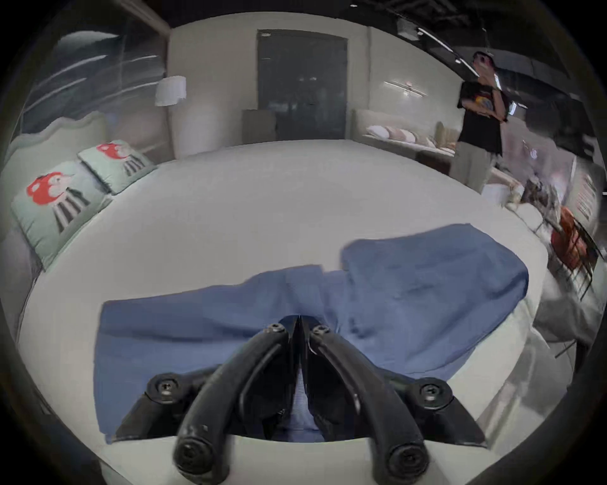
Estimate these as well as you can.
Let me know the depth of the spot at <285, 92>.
Measured from the camera, the spot at <285, 92> is 205 cm away.
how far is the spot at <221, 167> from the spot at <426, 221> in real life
The Euclidean distance from the spot at <426, 221> to the spot at <221, 167> measures 62 cm.
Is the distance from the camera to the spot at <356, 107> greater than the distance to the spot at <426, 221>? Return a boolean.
true
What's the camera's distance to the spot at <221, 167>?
The camera sees the spot at <221, 167> at a depth of 55 cm.
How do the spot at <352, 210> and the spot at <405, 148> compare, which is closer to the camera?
Between the spot at <352, 210> and the spot at <405, 148>, the one more in the foreground is the spot at <352, 210>.
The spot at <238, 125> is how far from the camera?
The distance between the camera and the spot at <238, 125> comes out to 215 cm.
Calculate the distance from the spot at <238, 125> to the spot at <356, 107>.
Going straight from the spot at <238, 125> to the spot at <356, 107> covers 195 cm.
